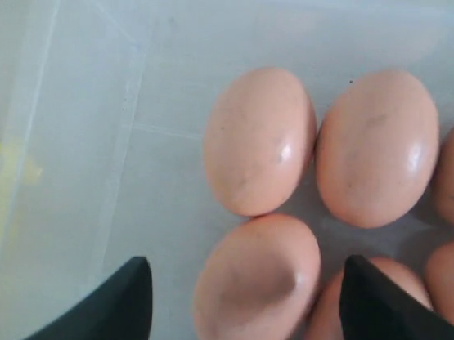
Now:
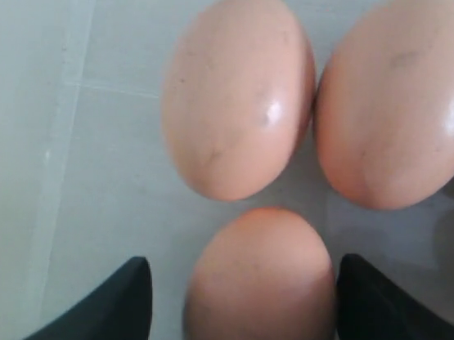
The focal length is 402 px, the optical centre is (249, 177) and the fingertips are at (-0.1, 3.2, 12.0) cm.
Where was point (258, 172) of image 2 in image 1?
[273, 196]
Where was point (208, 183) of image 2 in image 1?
[236, 202]
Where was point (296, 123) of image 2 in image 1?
[301, 162]
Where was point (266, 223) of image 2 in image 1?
[276, 226]
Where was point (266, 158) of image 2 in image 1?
[279, 186]
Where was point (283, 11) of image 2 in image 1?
[295, 84]
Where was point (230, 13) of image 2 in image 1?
[257, 81]
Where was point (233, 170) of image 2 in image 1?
[257, 191]
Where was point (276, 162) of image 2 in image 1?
[286, 189]
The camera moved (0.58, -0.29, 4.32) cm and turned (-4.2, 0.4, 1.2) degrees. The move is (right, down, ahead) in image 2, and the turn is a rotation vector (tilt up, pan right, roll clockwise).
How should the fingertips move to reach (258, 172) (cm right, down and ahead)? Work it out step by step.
In image 1: (273, 196)
Lens distortion: small, but the point shifts too little to triangulate reliably
Estimated depth: about 10.3 cm
Right of the camera = (x - centre x) * depth / focal length = (258 - 249) * 10.3 / 402 = 0.2 cm
Down from the camera = (y - centre y) * depth / focal length = (172 - 177) * 10.3 / 402 = -0.1 cm
From the fingertips = (right, down, depth) - fingertips = (0.2, -0.1, 10.3) - (-0.1, 3.2, 12.0) = (0.3, -3.3, -1.7) cm
Is that point where the fingertips would close? no
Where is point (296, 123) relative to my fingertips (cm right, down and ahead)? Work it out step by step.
In image 1: (301, 162)
Lens distortion: small
Without the rotation = (301, 162) rotated by (4.2, -0.4, -1.2) degrees = (298, 131)
Parallax in y = 131 - 123 = 8 px, too small to triangulate
Estimated depth: about 10.2 cm
Right of the camera = (x - centre x) * depth / focal length = (296 - 249) * 10.2 / 402 = 1.2 cm
Down from the camera = (y - centre y) * depth / focal length = (123 - 177) * 10.2 / 402 = -1.4 cm
From the fingertips = (right, down, depth) - fingertips = (1.2, -1.4, 10.2) - (-0.1, 3.2, 12.0) = (1.3, -4.6, -1.8) cm
Is that point where the fingertips would close? no
